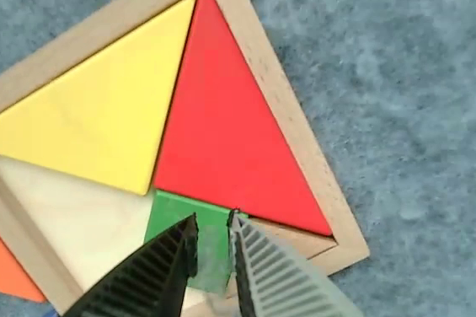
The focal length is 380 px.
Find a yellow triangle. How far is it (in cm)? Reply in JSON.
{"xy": [93, 111], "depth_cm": 13.1}
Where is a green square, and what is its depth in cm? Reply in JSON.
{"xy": [168, 216], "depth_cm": 14.1}
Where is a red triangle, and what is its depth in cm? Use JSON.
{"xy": [226, 130], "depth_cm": 13.1}
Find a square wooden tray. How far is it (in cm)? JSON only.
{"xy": [284, 81], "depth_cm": 12.6}
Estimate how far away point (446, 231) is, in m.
0.149
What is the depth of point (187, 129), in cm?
13.1
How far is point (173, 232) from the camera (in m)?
0.119
